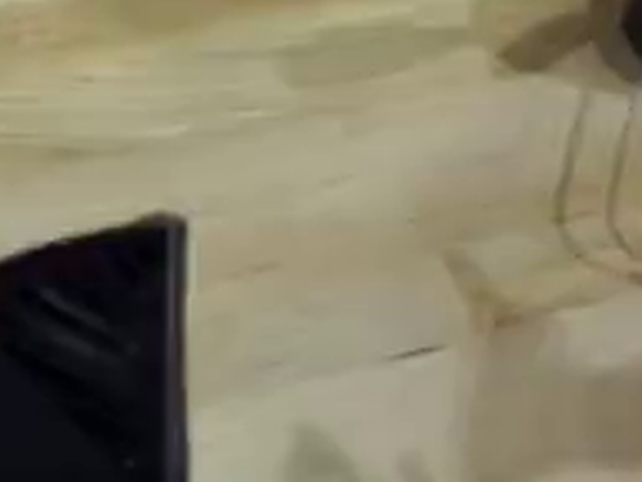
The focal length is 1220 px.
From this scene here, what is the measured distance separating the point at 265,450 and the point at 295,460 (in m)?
0.01

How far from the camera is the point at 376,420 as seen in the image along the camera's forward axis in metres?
0.60

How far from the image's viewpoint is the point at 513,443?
616mm

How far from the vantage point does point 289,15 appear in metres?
0.67

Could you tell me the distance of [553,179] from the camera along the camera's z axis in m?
0.67

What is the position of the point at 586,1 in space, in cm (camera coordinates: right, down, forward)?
(15.4, -14.0, 72.1)

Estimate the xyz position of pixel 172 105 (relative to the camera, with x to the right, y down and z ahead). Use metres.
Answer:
(-0.078, -0.071, 0.630)

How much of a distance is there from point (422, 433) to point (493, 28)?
237 mm

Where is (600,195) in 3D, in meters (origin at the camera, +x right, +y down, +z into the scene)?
(0.149, -0.025, 0.678)

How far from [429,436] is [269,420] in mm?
79

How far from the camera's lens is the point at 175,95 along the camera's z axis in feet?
2.08

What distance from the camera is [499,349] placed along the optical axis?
2.073 ft

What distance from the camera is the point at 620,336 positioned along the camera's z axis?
652mm

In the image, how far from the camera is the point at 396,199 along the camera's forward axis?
0.65 metres

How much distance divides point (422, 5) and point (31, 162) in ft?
0.79

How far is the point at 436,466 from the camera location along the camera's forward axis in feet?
1.98
